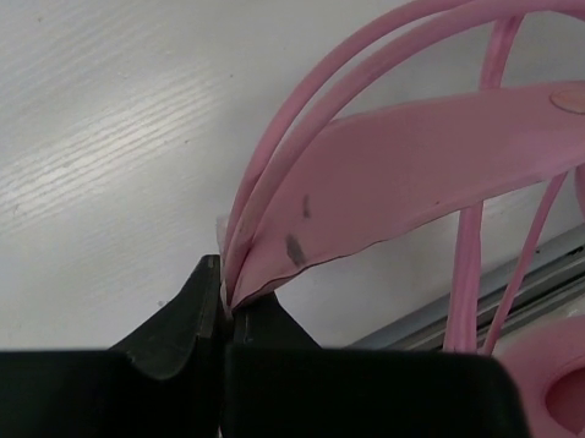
The camera is separated from the point at (87, 81) by 0.266 m.
The camera is separated from the point at (151, 33) by 0.267 m.
The camera is separated from the point at (208, 273) by 0.129 m.
The camera is separated from the point at (504, 6) by 0.115 m.
The camera is separated from the point at (192, 362) by 0.073 m.
The camera is separated from the point at (373, 178) by 0.112 m.
